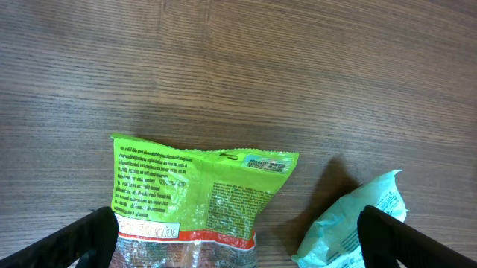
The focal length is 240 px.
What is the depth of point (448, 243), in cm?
29.4
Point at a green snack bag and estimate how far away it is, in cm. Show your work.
Position in the image: (192, 194)
Endpoints: (113, 200), (266, 203)
Size in the image = √((266 − 113)² + (203 − 200)²) = 153 px
Physical size ≈ 11.7 cm
Distance = focal length × physical size ÷ size in the image = 240 × 11.7 ÷ 153 = 18.4 cm
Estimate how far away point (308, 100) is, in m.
0.234
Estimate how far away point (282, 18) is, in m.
0.222
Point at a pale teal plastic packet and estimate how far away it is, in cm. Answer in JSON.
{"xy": [330, 249], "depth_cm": 21.3}
